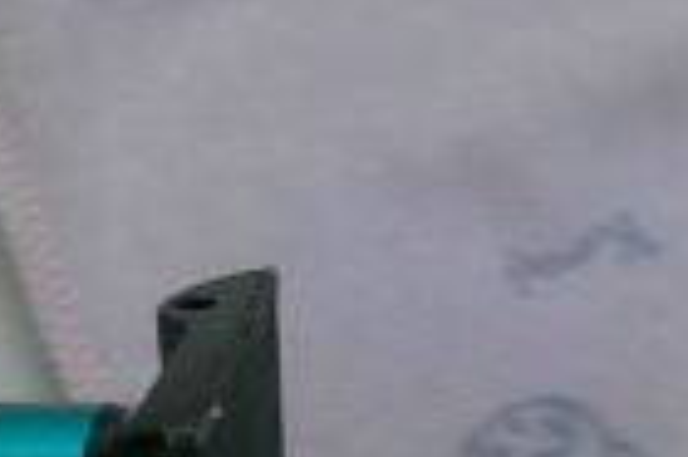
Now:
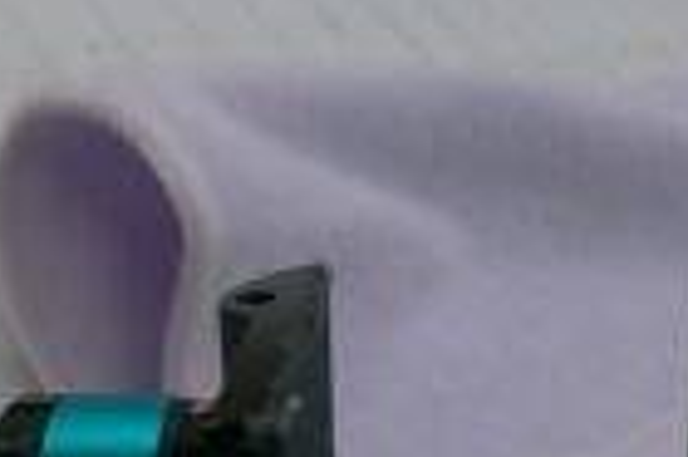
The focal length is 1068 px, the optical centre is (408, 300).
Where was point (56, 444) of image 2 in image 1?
on the gripper
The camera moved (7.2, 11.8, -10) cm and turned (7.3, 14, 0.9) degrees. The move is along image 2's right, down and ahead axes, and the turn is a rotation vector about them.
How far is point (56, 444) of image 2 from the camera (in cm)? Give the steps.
In image 1: it moves with the camera, so can't triangulate
Depth by eye ≈ 7.7 cm
